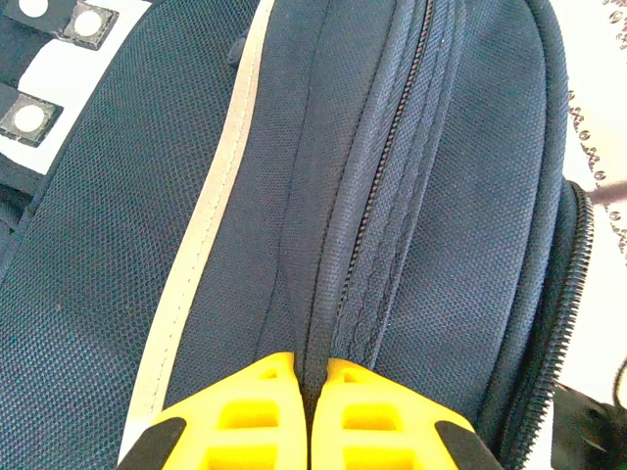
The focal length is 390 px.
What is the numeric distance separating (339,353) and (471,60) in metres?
0.086

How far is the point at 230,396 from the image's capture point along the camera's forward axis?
0.232 feet

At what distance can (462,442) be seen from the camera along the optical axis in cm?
5.8

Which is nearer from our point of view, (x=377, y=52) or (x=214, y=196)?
(x=377, y=52)

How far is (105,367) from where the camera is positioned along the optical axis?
0.114 m

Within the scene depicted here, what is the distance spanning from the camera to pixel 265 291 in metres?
0.110

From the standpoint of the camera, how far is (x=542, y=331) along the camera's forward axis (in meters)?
0.092

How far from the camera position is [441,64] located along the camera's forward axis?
8.7 centimetres

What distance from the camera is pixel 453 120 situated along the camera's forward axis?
3.98 inches

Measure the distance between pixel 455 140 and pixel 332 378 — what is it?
0.220 ft

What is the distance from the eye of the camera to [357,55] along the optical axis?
0.085 meters

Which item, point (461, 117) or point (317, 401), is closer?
point (317, 401)

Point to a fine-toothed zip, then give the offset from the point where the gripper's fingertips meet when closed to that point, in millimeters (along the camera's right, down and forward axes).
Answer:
[392, 147], offset (17, -53, -12)

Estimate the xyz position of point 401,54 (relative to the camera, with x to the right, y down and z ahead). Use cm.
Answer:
(2.0, -3.9, 8.0)

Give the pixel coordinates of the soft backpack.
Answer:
(119,255)

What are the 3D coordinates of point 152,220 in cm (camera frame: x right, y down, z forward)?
(-5.1, -0.6, 12.6)

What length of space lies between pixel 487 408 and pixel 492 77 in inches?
3.38
